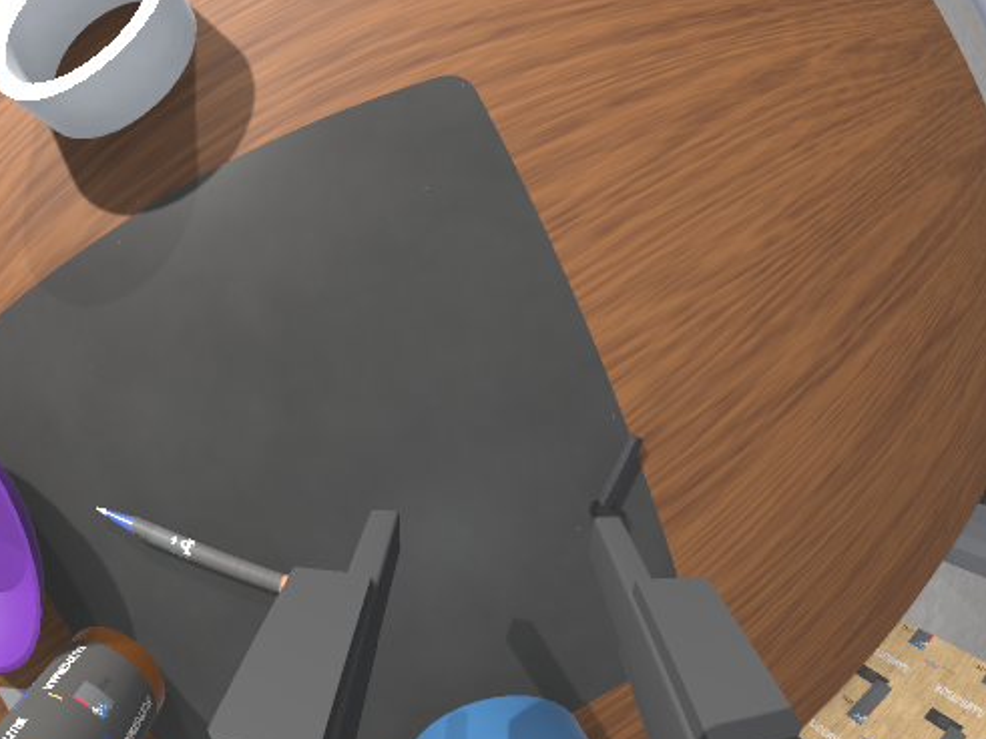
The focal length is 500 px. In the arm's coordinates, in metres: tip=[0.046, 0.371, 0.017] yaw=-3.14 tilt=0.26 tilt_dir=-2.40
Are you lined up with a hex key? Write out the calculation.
Hex key: at (615, 482)
Where the gripper would land: (457, 477)
Offset right in the picture ≈ 0.074 m
Offset up in the picture ≈ -0.002 m
Picture right, in the arm's axes = (cos(yaw), sin(yaw)) = (cos(-3.14), sin(-3.14)) = (-1.000, -0.002)
Picture up, in the arm's axes = (-sin(yaw), cos(yaw)) = (0.002, -1.000)
Move = offset right × picture right + offset up × picture up = 0.074 × (-1.000, -0.002) + (-0.002) × (0.002, -1.000) = (-0.074, 0.002) m
Target = tip + move = (0.046, 0.371) + (-0.074, 0.002) = (-0.028, 0.373) m
Distance to move = √((-0.074)² + 0.002²) = 0.074 m
Lined up (within 0.02 m)? 0.074 ≥ 0.02, so no
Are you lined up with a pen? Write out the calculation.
Pen: at (199, 551)
Where the gripper would land: (457, 477)
Offset right in the picture ≈ -0.114 m
Offset up in the picture ≈ -0.034 m
Picture right, in the arm's axes = (cos(yaw), sin(yaw)) = (cos(-3.14), sin(-3.14)) = (-1.000, -0.002)
Picture up, in the arm's axes = (-sin(yaw), cos(yaw)) = (0.002, -1.000)
Move = offset right × picture right + offset up × picture up = -0.114 × (-1.000, -0.002) + (-0.034) × (0.002, -1.000) = (0.114, 0.034) m
Target = tip + move = (0.046, 0.371) + (0.114, 0.034) = (0.160, 0.405) m
Distance to move = √(0.114² + 0.034²) = 0.119 m
Lined up (within 0.02 m)? 0.119 ≥ 0.02, so no
